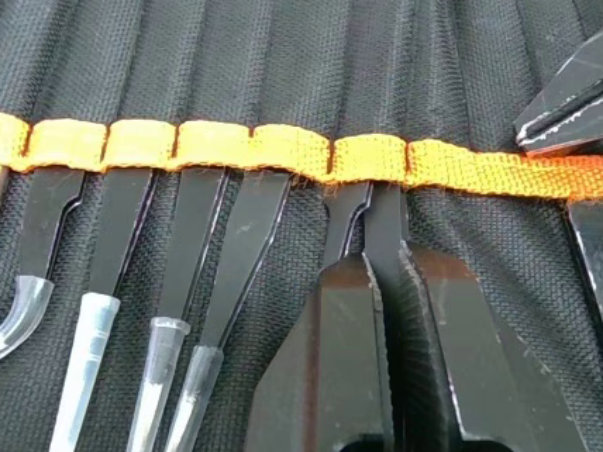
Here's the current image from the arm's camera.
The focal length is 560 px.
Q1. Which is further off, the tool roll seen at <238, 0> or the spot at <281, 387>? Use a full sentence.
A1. Of the pair the tool roll seen at <238, 0> and the spot at <281, 387>, the one farther out is the tool roll seen at <238, 0>.

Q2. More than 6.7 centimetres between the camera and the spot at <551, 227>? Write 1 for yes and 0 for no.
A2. 1

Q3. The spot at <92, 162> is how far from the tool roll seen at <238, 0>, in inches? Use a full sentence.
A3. A straight line from the tool roll seen at <238, 0> to the spot at <92, 162> would be 2.0 inches long.

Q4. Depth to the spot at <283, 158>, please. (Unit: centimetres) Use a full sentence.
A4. The z-distance from the camera to the spot at <283, 158> is 11.2 centimetres.

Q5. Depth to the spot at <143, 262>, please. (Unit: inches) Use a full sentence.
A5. Along the camera's viewing axis, the spot at <143, 262> is 4.3 inches out.

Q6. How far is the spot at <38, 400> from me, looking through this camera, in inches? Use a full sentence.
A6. Looking through the camera, the spot at <38, 400> is about 3.8 inches away.

